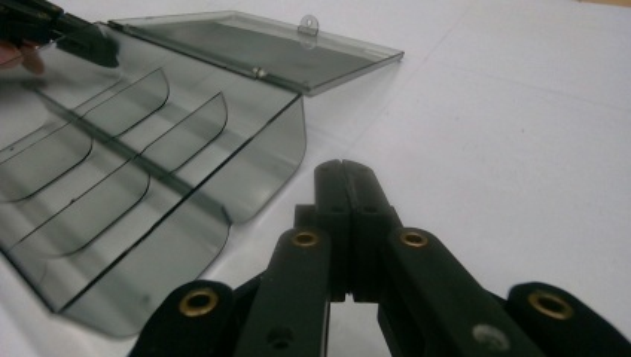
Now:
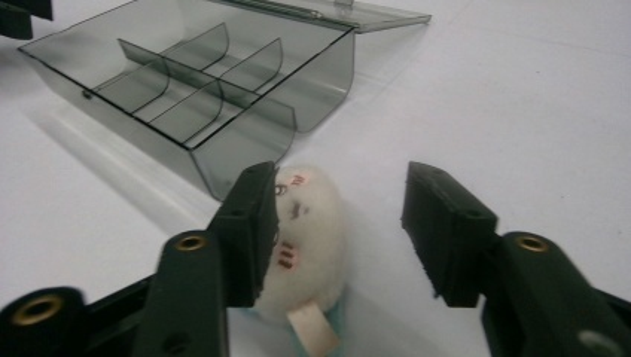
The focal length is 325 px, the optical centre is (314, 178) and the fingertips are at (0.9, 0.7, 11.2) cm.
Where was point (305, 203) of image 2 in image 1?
out of view
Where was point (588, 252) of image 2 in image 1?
out of view
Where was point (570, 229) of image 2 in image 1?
out of view
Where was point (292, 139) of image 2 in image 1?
[227, 235]
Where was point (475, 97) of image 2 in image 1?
[451, 166]
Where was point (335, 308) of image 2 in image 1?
out of view
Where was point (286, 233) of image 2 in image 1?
out of view
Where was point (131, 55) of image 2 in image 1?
[50, 109]
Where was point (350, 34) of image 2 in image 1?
[297, 103]
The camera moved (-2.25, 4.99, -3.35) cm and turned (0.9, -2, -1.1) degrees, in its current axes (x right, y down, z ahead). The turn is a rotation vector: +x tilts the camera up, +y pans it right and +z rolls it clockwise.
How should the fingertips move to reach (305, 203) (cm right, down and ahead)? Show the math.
Same point in image 1: out of view, so can't triangulate
Depth ≈ 12.4 cm
Right of the camera = (x - centre x) · depth / focal length = (305 - 314) · 12.4 / 325 = -0.3 cm
Down from the camera = (y - centre y) · depth / focal length = (203 - 178) · 12.4 / 325 = 1.0 cm
From the fingertips = (right, down, depth) - fingertips = (-0.3, 1.0, 12.4) - (0.9, 0.7, 11.2) = (-1.2, 0.3, 1.2) cm
Between the fingers? maybe
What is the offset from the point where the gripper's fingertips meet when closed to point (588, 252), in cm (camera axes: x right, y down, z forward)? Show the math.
Same point in image 1: out of view, so can't triangulate
Depth ≈ 13.4 cm
Right of the camera = (x - centre x) · depth / focal length = (588 - 314) · 13.4 / 325 = 11.3 cm
Down from the camera = (y - centre y) · depth / focal length = (252 - 178) · 13.4 / 325 = 3.1 cm
From the fingertips = (right, down, depth) - fingertips = (11.3, 3.1, 13.4) - (0.9, 0.7, 11.2) = (10.4, 2.4, 2.2) cm
Between the fingers? no
